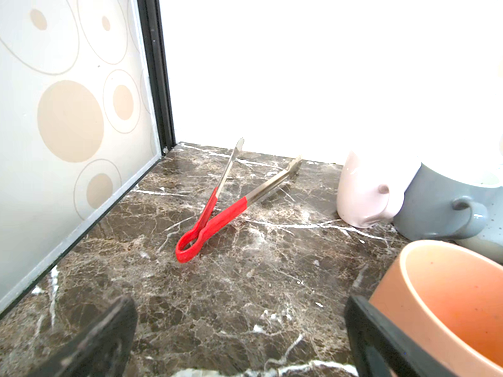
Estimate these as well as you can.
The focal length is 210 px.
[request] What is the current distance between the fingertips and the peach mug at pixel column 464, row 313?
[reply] 0.20 m.
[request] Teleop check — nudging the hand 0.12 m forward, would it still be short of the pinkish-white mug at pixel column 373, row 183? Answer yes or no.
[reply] Yes.
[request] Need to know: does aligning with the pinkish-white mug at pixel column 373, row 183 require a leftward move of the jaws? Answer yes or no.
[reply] No.
